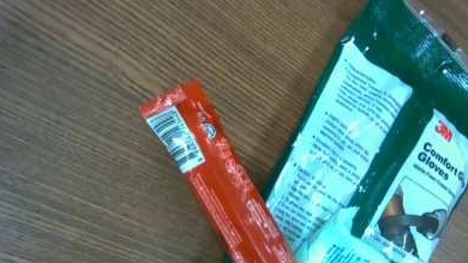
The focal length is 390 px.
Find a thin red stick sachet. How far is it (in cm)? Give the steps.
Location: (179, 114)
Edges: (222, 241), (270, 213)
Apparent size = sqrt((270 - 222)**2 + (241 - 213)**2) = 56 px
True size ~ 2.7 cm
Depth = focal length * true size / apparent size = 390 * 2.7 / 56 = 18.8 cm
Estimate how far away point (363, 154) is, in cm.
22.7
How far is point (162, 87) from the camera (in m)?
0.192
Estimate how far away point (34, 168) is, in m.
0.176
